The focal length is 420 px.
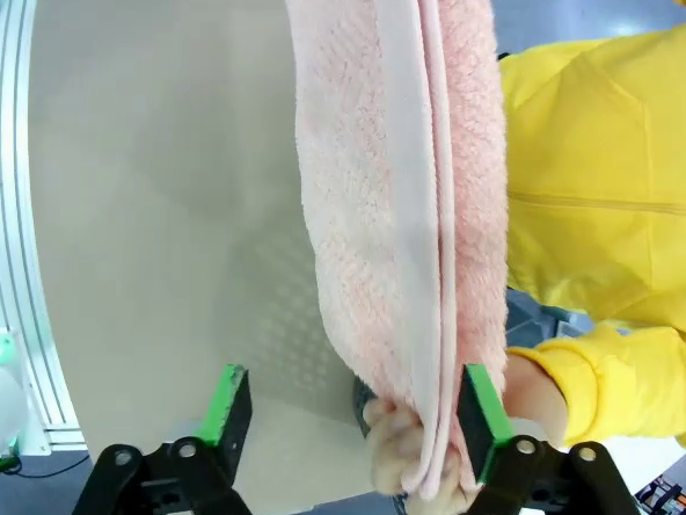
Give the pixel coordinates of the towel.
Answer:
[396,216]

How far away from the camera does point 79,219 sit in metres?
0.422

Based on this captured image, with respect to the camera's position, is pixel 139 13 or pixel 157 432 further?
pixel 157 432

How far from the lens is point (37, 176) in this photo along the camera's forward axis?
395 millimetres

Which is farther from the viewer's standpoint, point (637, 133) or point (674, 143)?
point (637, 133)

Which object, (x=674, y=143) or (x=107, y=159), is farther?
(x=107, y=159)

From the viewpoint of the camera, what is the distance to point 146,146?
432 millimetres

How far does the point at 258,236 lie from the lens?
1.619 ft

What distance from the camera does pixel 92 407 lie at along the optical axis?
465 millimetres

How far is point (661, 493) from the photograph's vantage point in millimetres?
2402

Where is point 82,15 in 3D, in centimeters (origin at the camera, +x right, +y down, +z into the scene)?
(-30.8, -29.1, 37.1)

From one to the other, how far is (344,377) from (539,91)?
47.4cm

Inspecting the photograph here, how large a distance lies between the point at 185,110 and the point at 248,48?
104mm

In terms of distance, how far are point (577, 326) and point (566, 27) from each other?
1.456m

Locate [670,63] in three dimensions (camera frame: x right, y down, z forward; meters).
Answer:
(0.331, -0.200, 0.297)

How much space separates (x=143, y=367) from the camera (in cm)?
47.9

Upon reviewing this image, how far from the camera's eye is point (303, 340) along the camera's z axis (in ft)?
1.763

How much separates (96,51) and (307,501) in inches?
27.85
